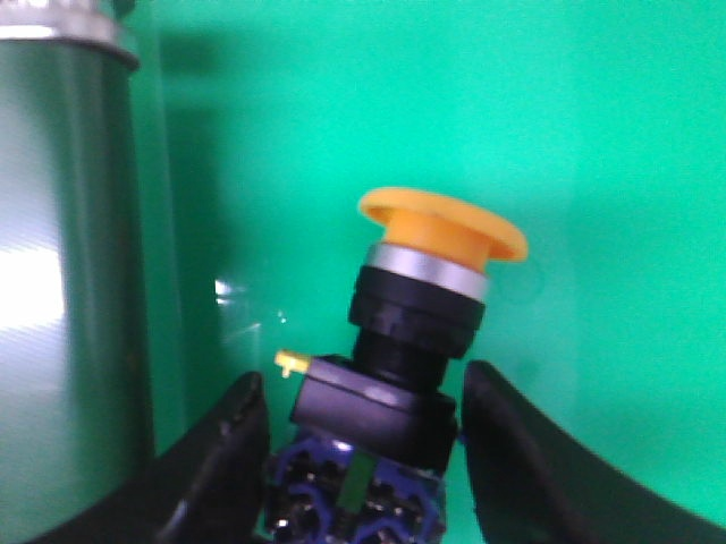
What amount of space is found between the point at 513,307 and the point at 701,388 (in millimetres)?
65

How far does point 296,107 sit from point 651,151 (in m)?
0.109

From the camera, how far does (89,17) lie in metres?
0.102

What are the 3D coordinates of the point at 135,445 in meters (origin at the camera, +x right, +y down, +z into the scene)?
(-0.042, 0.036, 0.107)

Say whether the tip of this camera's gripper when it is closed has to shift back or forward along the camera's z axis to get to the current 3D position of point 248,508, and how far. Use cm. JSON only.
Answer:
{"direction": "back", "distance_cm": 4.8}

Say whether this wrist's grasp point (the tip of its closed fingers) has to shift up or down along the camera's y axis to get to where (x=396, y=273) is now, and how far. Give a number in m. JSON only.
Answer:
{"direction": "up", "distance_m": 0.029}

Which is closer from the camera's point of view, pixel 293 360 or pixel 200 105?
pixel 293 360

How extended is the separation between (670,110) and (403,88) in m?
0.083

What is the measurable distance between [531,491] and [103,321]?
0.077 metres

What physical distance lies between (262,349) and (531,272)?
0.274ft

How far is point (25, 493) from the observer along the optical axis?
3.87 inches

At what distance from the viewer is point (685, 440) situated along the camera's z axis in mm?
175

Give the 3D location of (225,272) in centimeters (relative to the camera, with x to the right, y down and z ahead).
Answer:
(-3.8, 0.4, 15.9)

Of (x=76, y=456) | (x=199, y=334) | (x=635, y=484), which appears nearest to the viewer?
(x=635, y=484)

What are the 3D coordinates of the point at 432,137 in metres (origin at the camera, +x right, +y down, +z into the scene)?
(0.022, -0.036, 0.168)

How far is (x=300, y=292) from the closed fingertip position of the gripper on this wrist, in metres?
0.054

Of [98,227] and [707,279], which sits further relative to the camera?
[707,279]

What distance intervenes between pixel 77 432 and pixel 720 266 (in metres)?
0.181

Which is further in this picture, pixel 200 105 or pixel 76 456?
pixel 200 105

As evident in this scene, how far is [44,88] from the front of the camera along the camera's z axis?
9.9 centimetres

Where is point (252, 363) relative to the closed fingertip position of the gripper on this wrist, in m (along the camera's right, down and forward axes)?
(-0.033, -0.002, 0.043)

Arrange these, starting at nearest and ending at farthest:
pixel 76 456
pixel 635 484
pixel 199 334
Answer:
pixel 635 484
pixel 76 456
pixel 199 334

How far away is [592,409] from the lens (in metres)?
0.172

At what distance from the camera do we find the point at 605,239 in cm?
17.2

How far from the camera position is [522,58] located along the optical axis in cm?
17.1

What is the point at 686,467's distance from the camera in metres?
0.174

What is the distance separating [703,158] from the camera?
17.4 cm
